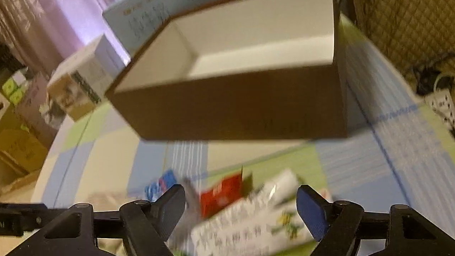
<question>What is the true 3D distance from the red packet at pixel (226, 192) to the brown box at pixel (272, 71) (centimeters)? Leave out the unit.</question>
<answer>13.9</answer>
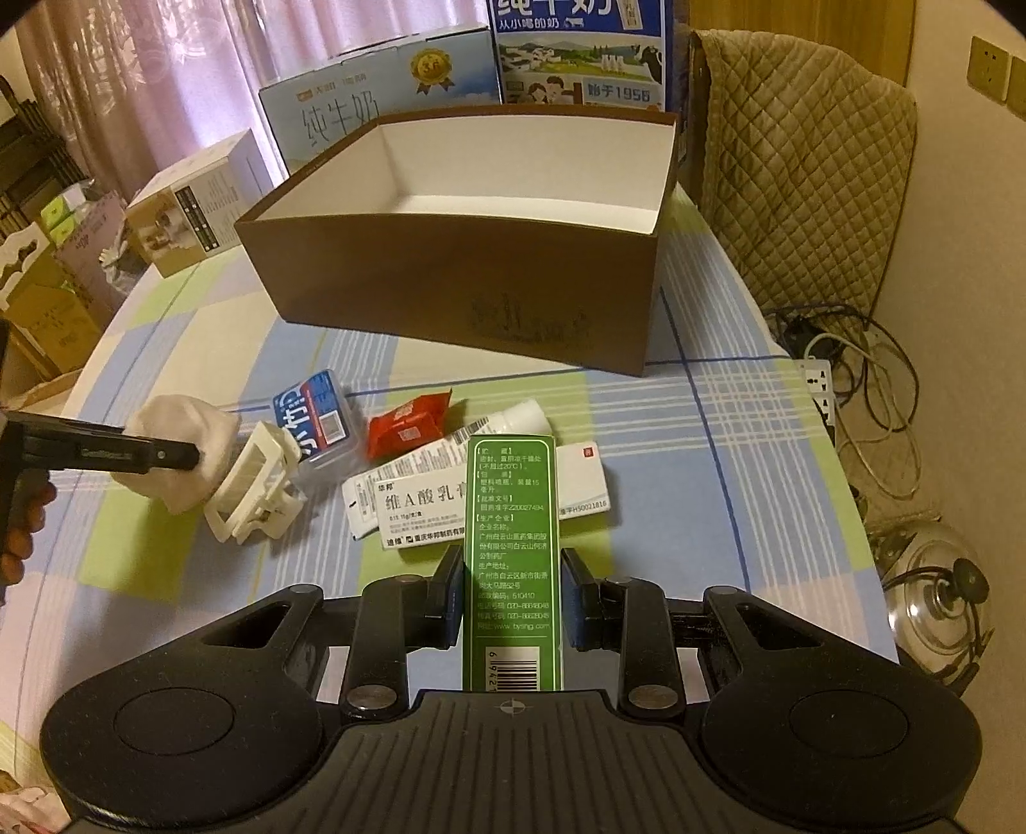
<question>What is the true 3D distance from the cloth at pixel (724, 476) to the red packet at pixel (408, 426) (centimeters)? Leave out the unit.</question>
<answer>20.2</answer>
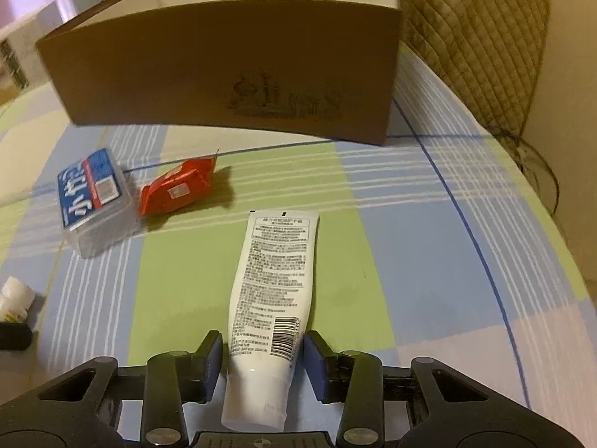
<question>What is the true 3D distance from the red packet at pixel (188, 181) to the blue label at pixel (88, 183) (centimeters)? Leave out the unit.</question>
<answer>8.1</answer>
